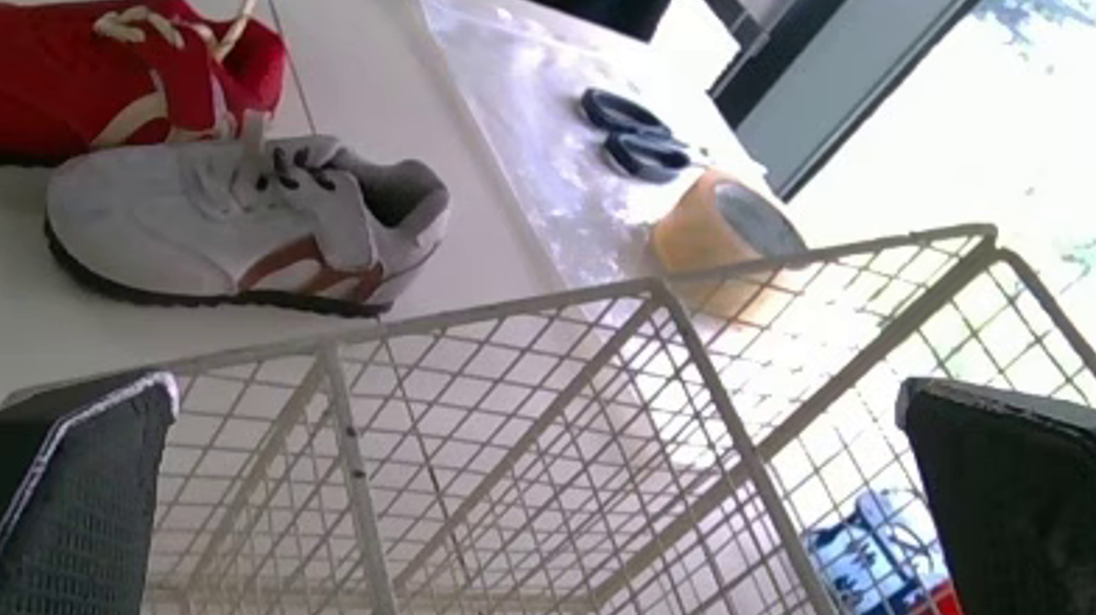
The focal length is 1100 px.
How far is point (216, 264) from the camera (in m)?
0.42
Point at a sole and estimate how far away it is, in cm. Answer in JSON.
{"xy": [71, 264], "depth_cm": 42.5}
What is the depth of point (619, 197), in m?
0.70
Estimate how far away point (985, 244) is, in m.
0.28
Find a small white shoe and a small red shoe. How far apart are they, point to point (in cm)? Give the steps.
Small white shoe: pixel (294, 222), depth ≈ 43.2 cm
Small red shoe: pixel (4, 82), depth ≈ 41.9 cm
Difference in the image plane ≈ 12.1 cm
Depth difference = 43.2 - 41.9 = 1.3 cm
Straight-line distance = √(difference in the image plane² + depth difference²) = √(12.1² + 1.3²) = 12.2 cm
